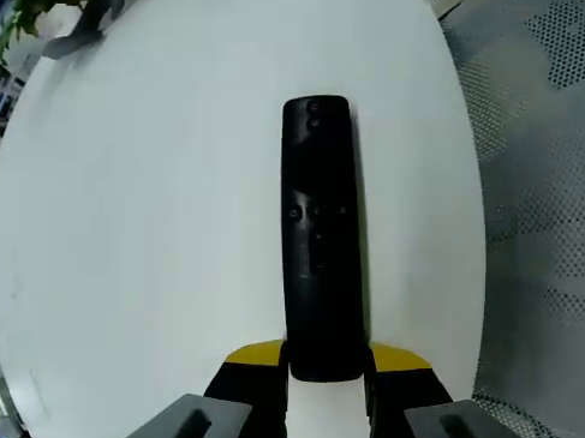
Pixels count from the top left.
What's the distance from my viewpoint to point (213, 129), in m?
0.154m
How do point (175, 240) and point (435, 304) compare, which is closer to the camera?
Point (435, 304)
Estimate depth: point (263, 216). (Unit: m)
0.139m
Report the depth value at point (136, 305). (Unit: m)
0.147m
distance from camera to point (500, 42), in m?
0.100m
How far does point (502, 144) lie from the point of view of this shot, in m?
0.122m
